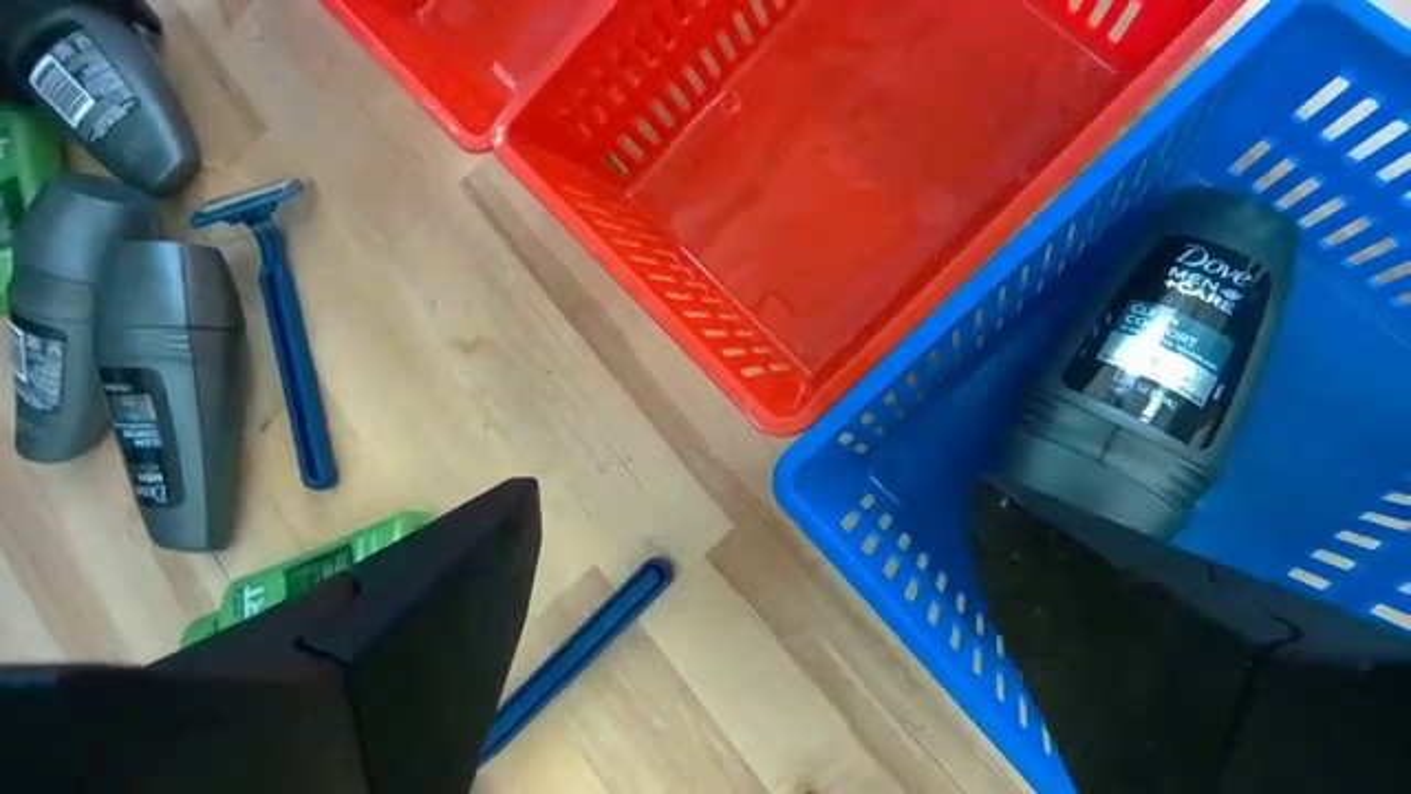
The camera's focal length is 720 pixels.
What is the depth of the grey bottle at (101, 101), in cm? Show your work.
Physical span ≈ 4.5 cm
Edge pixels: (70, 135), (150, 50)
Span in the image = √((150 - 70)² + (135 - 50)²) = 117 px
Distance from the camera = focal length × physical span / span in the image = 720 × 4.5 / 117 = 27.7 cm
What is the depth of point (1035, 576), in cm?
9.6
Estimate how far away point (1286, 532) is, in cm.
18.1
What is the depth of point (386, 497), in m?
0.256
